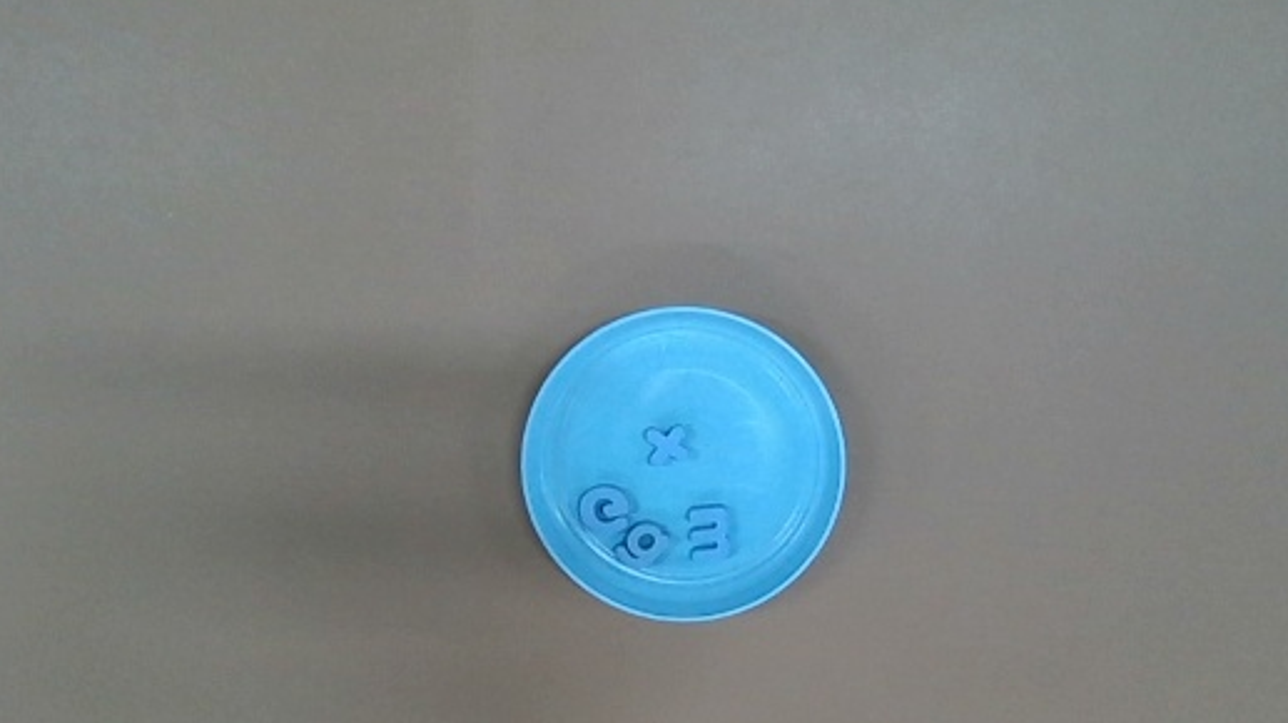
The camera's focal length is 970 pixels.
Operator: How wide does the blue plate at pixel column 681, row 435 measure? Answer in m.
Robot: 0.197 m
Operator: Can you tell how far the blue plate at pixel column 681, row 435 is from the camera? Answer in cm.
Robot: 59.8 cm
